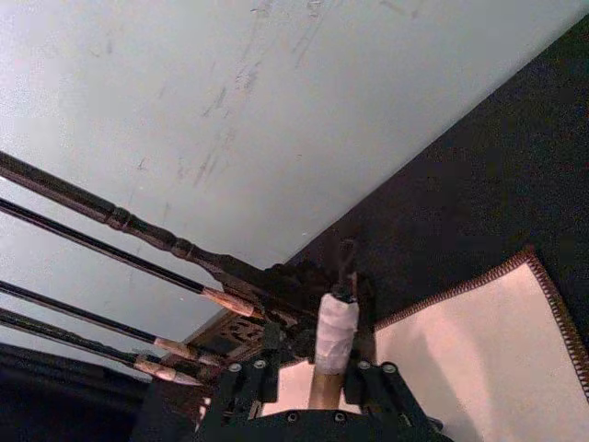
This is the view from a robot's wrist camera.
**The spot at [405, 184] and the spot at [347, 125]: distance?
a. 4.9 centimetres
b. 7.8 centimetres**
b

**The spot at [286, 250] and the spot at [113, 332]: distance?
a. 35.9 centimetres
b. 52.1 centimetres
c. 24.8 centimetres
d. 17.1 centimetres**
b

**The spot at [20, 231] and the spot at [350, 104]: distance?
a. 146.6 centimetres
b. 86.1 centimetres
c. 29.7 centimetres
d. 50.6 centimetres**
d

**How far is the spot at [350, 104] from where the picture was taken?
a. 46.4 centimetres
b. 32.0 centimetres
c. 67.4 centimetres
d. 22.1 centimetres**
b

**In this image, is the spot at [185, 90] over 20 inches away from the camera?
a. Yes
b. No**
b

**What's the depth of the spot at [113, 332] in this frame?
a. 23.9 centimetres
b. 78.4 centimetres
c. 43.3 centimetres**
b

